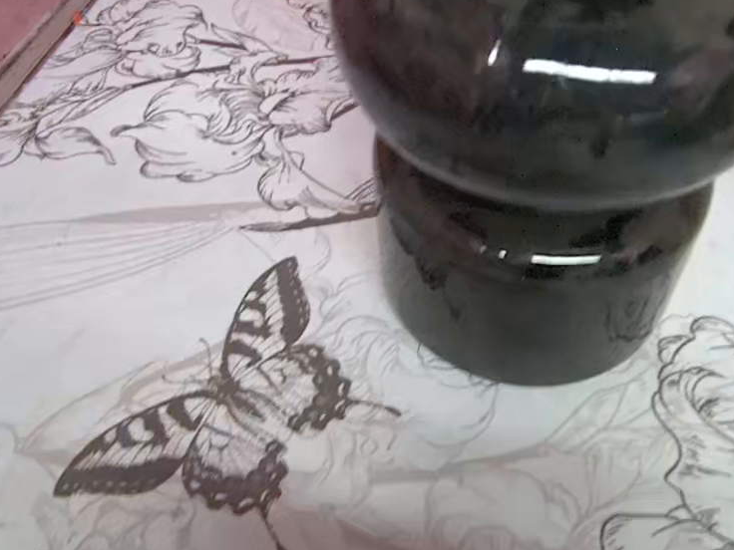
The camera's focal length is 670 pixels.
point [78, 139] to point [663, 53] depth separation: 15.9 cm
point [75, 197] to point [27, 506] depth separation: 6.7 cm
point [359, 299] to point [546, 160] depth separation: 9.4 cm
